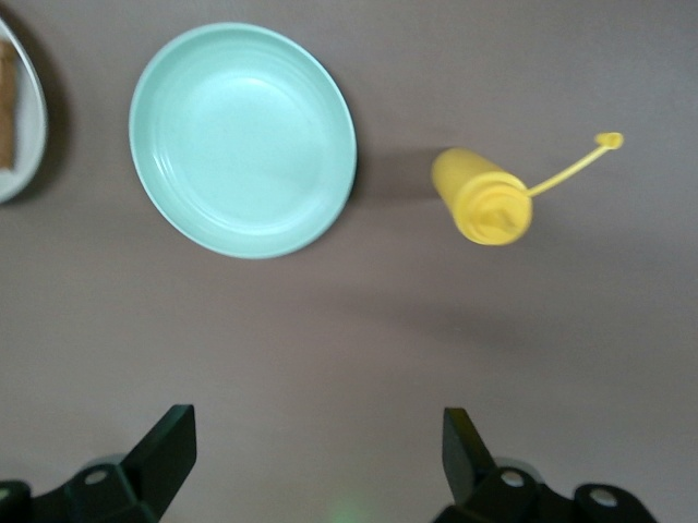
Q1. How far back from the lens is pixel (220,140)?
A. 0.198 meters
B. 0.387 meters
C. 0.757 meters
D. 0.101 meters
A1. B

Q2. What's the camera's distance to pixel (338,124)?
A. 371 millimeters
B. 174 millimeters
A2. A

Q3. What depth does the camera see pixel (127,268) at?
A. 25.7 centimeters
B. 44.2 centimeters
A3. B

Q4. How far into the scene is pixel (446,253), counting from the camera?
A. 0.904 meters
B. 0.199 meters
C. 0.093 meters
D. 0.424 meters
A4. D

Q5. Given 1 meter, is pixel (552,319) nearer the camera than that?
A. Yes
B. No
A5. A

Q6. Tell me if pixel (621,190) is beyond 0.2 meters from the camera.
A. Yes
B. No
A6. A

